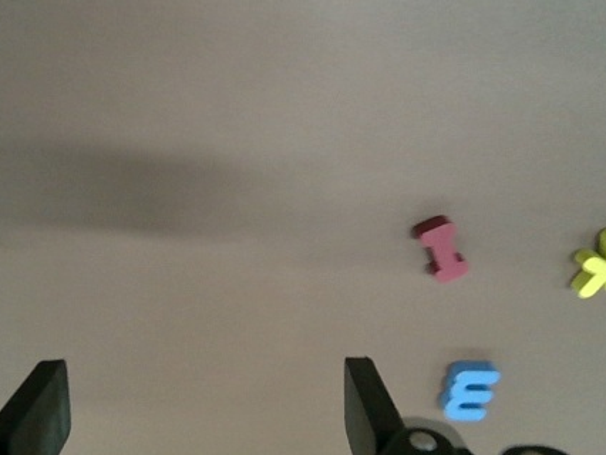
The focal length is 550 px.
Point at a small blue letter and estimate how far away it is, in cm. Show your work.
Location: (468, 391)
Endpoints: (444, 384), (491, 396)
Apparent span = sqrt((491 - 444)^2 + (396 - 384)^2) = 49 px
Physical span ≈ 2.6 cm
Distance = focal length * physical span / apparent span = 550 * 2.6 / 49 = 29.2 cm
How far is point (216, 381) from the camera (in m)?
0.289
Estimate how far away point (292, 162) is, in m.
0.238
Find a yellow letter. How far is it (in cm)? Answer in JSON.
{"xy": [603, 263], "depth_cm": 26.5}
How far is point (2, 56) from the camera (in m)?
0.211
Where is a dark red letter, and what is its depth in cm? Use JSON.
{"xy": [443, 248], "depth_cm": 25.5}
